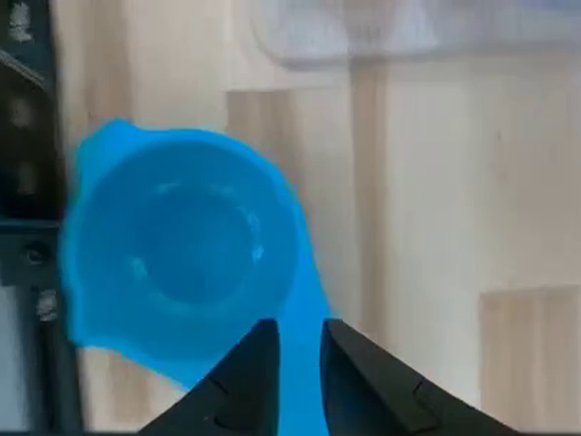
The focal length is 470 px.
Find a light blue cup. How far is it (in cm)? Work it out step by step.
Position in the image: (188, 260)
Endpoints: (69, 325), (327, 306)
Size in pixels = √((327 − 69)² + (325 − 306)²) = 259 px
True size ≈ 8.1 cm
Depth = focal length × true size ÷ size in pixels = 470 × 8.1 ÷ 259 = 14.7 cm
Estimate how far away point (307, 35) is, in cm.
15.8
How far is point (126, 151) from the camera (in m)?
0.146
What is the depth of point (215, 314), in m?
0.159
